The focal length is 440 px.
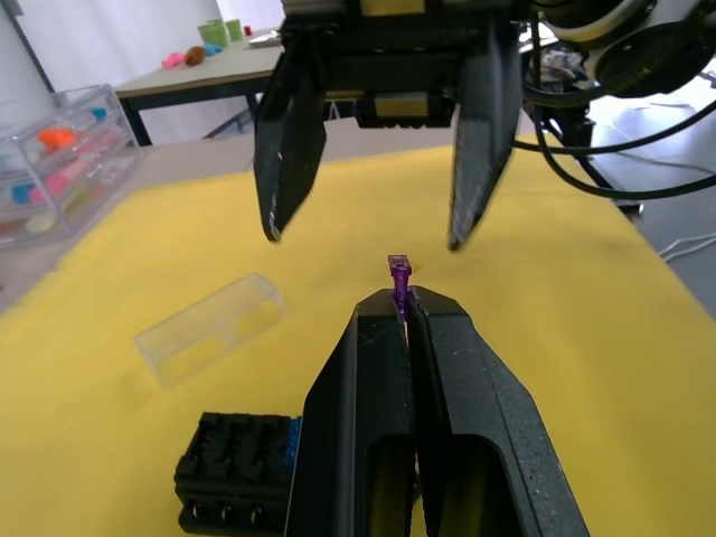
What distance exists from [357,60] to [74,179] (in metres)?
0.510

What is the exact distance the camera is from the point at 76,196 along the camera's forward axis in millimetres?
525

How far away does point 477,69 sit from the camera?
129 millimetres

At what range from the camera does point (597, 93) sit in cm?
25.5

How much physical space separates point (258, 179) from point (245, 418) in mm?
112

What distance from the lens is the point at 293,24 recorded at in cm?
14.3

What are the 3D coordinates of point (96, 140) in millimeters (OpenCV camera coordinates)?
(-353, -169, 594)

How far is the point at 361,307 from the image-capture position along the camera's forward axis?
85mm

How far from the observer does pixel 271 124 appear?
0.446 ft

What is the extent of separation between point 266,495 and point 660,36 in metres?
0.299

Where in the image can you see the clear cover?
(214, 327)

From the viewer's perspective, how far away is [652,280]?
270mm

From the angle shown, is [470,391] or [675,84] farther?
[675,84]

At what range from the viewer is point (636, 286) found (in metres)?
0.267

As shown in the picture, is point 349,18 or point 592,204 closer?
point 349,18

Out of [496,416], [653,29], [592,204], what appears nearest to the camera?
[496,416]

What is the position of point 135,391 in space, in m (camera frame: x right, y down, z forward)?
(-0.130, 0.074, 0.258)

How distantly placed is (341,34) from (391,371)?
12.0 centimetres
